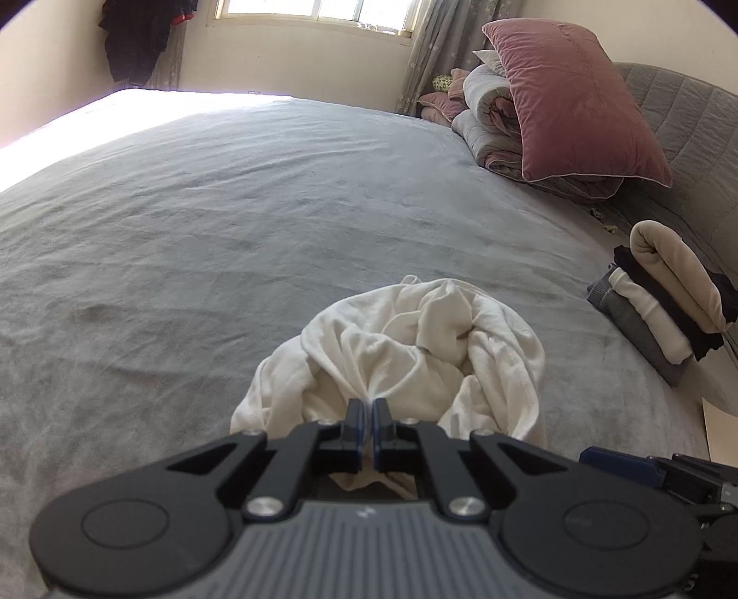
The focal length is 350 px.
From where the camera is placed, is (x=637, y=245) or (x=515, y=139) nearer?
(x=637, y=245)

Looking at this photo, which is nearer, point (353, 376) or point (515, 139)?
point (353, 376)

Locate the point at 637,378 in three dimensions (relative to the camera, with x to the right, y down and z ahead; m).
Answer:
(0.321, 0.063, 0.311)

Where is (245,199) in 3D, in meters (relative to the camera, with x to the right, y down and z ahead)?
(-0.154, -0.159, 0.398)

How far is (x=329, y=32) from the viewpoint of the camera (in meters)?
1.687

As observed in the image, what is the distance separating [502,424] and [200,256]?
287mm

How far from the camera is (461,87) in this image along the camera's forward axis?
138.8cm

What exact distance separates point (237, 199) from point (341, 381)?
0.330m

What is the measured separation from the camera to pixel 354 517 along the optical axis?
5.7 cm

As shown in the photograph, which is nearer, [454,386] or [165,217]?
[454,386]

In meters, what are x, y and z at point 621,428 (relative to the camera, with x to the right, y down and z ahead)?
(0.238, 0.097, 0.246)

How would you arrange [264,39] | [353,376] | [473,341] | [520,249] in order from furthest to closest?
[264,39]
[520,249]
[473,341]
[353,376]

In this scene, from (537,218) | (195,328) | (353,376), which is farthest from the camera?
(537,218)

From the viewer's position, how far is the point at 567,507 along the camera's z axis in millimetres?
53

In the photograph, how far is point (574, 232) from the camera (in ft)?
1.971

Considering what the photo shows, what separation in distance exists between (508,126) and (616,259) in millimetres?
619

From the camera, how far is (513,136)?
0.786 meters

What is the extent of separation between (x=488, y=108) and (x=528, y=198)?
0.319m

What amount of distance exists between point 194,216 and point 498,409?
14.18 inches

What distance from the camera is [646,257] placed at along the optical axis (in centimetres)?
34.1

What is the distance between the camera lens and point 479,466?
0.081 meters

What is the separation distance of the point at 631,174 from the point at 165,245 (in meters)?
0.931

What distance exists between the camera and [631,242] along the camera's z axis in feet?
1.166
